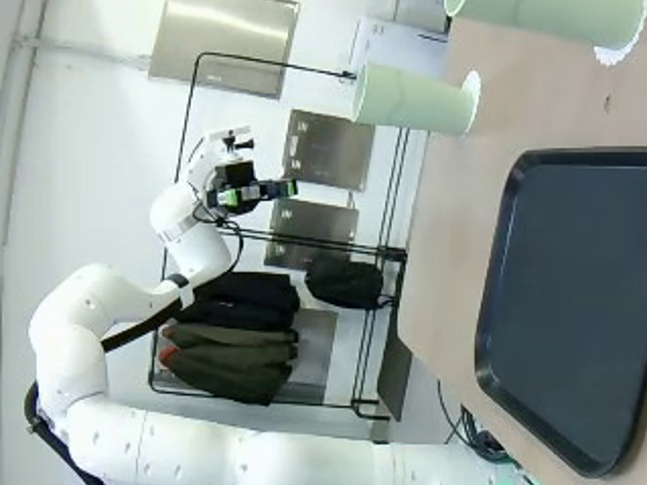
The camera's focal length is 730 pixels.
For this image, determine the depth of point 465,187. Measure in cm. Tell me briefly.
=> Point 465,187 appears at a camera distance of 97.9 cm.
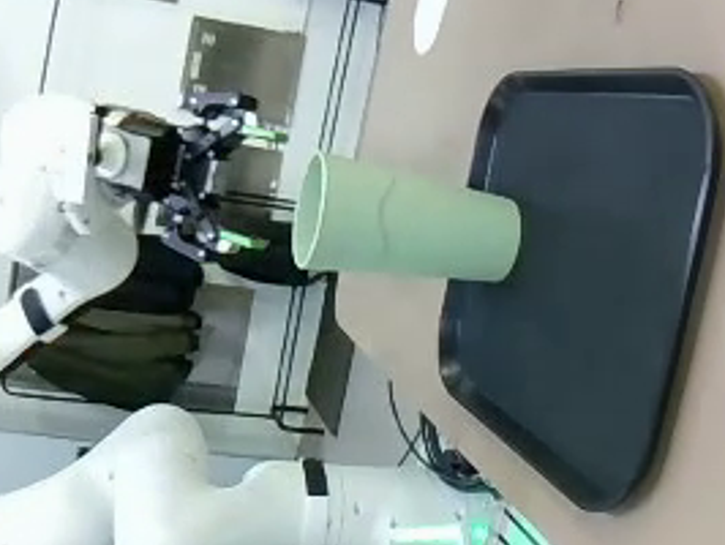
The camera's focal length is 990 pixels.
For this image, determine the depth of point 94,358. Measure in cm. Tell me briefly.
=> Point 94,358 appears at a camera distance of 416.3 cm.
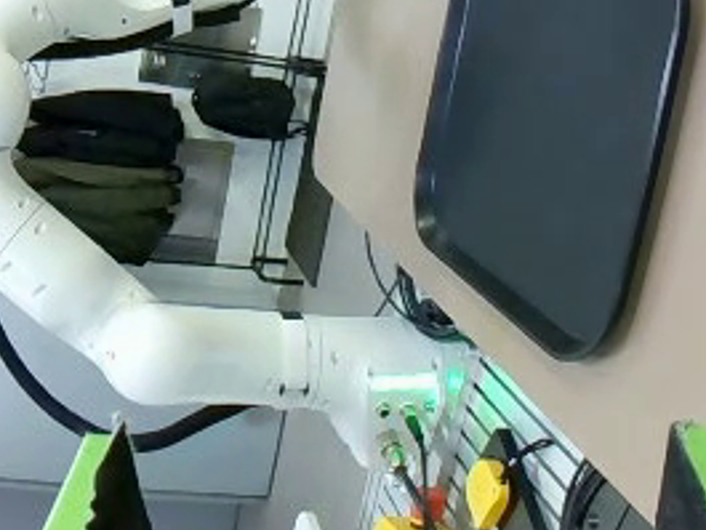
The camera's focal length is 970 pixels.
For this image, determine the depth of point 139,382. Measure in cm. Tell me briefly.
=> Point 139,382 appears at a camera distance of 97.7 cm.
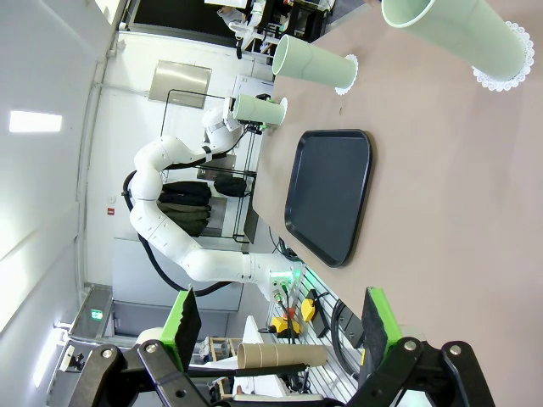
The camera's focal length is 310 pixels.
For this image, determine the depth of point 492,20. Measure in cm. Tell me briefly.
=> Point 492,20 appears at a camera distance of 19.1 cm.
